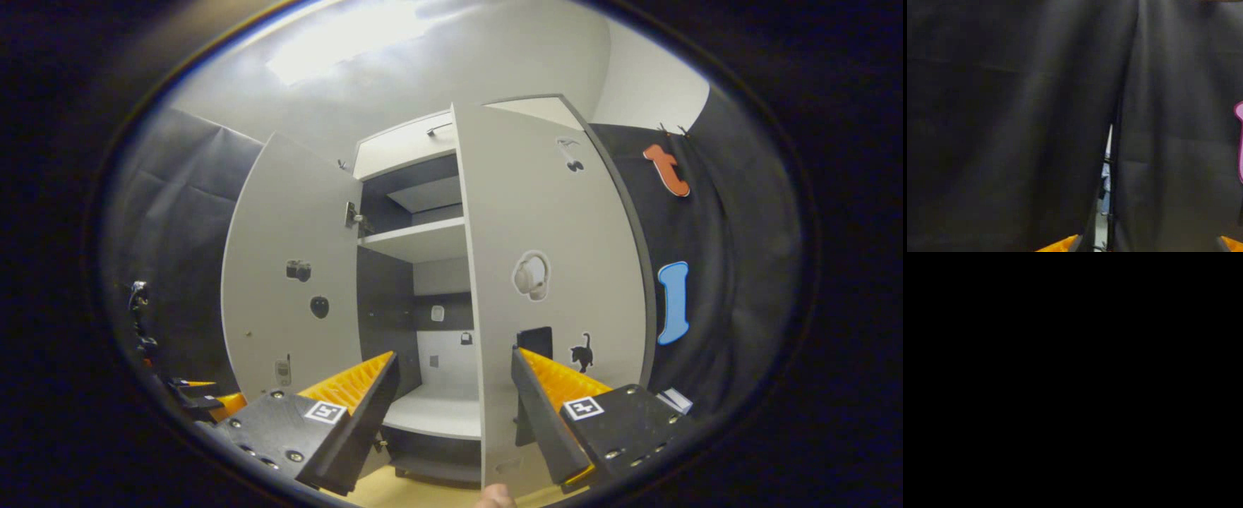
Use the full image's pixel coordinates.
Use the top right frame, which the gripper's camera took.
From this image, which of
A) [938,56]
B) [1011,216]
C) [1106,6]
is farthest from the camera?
[1106,6]

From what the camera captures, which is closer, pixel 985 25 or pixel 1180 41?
pixel 985 25

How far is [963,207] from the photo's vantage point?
456 mm

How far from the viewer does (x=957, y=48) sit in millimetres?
420

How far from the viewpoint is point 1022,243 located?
1.769 feet

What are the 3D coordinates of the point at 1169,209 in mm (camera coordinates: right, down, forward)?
(264, 282, 715)

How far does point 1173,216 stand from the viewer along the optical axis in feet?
2.32

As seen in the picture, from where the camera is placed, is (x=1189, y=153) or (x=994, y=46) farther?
(x=1189, y=153)

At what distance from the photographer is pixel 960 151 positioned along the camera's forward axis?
451 millimetres

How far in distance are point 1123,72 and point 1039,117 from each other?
32.0cm

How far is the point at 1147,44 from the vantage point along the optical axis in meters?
0.73

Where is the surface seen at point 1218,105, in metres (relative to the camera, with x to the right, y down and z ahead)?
(0.374, -0.063, 0.628)

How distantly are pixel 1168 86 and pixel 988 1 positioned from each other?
537 mm

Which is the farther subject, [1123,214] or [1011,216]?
[1123,214]

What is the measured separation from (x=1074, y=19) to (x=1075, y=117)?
0.855 ft

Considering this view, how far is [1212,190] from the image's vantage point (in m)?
0.64

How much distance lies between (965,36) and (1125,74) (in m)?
0.47

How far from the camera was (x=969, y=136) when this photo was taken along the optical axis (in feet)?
1.52

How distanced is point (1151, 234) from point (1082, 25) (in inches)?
26.83

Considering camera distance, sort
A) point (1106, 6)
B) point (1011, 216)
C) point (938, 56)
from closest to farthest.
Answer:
point (938, 56)
point (1011, 216)
point (1106, 6)

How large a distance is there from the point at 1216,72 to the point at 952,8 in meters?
0.65

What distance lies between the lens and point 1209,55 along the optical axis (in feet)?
2.11

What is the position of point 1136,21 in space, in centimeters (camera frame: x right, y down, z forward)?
(17.2, -36.5, 75.0)
